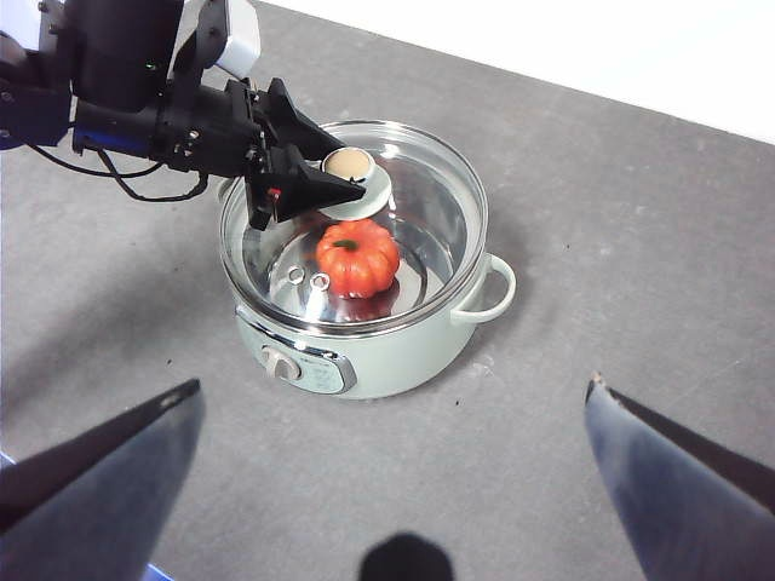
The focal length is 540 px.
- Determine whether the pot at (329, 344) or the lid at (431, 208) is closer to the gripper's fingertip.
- the pot
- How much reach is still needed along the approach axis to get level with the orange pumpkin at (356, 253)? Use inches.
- 14.6 in
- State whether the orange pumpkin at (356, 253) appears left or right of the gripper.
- left
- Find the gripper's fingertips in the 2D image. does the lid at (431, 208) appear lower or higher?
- higher
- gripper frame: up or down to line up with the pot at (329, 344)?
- down
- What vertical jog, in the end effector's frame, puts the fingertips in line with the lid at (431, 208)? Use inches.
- 2.0 in down
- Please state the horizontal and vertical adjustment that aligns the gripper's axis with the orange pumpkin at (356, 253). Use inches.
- 1.5 in left / 3.2 in down
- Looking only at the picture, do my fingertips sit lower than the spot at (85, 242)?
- yes
